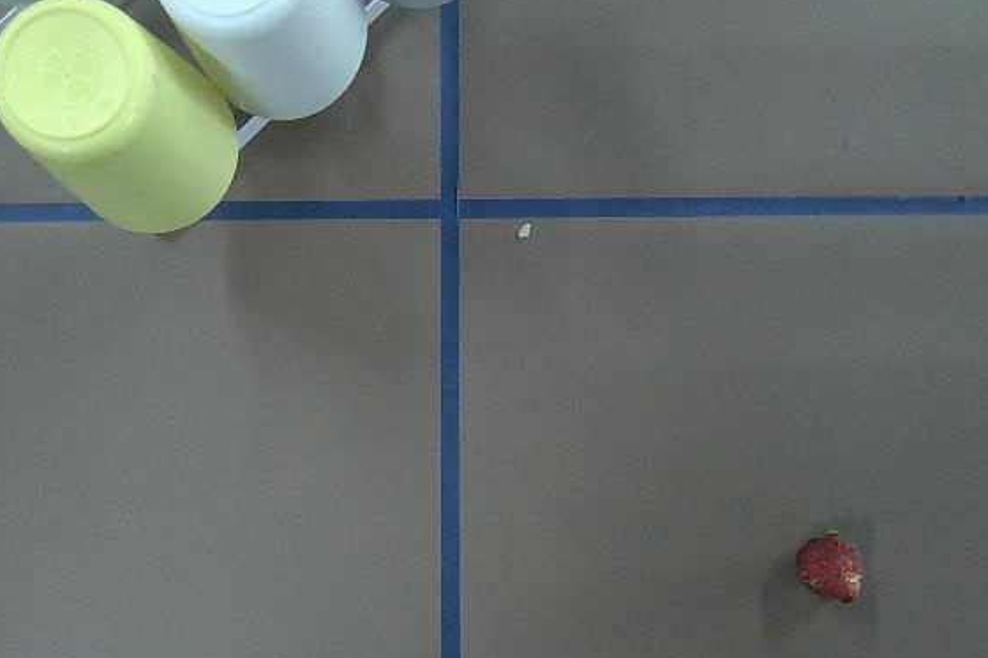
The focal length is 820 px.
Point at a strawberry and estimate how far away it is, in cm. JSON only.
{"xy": [828, 563], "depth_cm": 39.9}
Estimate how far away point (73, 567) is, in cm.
43.5
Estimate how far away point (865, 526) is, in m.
0.424
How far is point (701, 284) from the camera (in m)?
0.425
